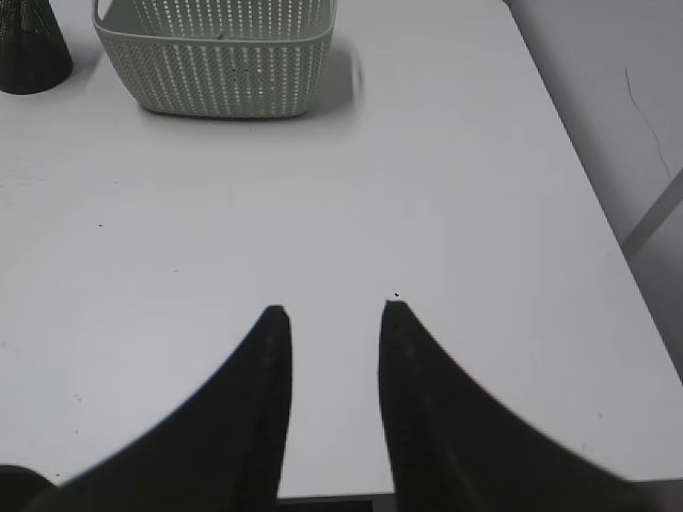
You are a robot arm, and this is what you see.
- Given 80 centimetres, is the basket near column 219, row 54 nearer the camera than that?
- yes
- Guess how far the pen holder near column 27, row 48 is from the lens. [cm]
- It's 48.0 centimetres away.
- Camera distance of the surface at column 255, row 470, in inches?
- Looks like 2.7 inches.
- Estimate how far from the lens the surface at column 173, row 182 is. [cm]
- About 44.3 centimetres from the camera.
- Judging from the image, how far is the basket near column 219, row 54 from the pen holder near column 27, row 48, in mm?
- Close to 196 millimetres.
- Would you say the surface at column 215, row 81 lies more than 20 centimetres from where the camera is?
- yes
